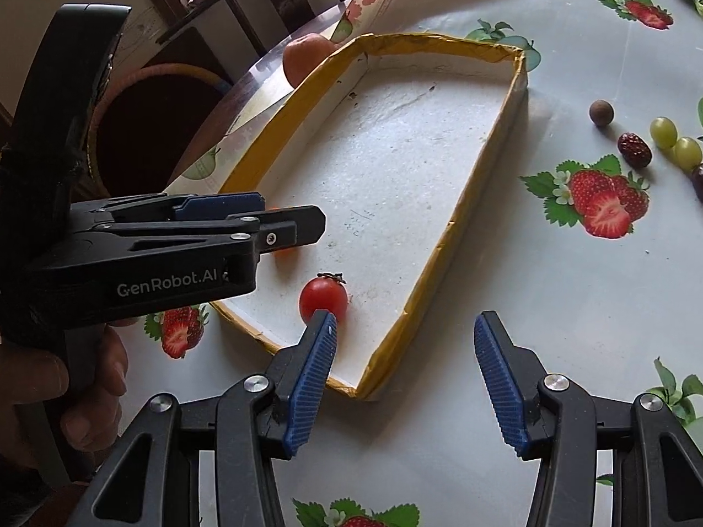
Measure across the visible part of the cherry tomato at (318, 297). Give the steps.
True size ≈ 2.9 cm
Edges: (299, 298), (347, 296)
Size in the image = √((347 − 299)² + (298 − 296)²) = 48 px
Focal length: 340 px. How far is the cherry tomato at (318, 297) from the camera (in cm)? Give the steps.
Depth = focal length × true size ÷ size in the image = 340 × 2.9 ÷ 48 = 20.5 cm
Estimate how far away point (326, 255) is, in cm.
24.2
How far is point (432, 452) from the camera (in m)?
0.15
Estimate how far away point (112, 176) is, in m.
1.08
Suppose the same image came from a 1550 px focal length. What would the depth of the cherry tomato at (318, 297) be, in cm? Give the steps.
Depth = focal length × true size ÷ size in the image = 1550 × 2.9 ÷ 48 = 93.6 cm
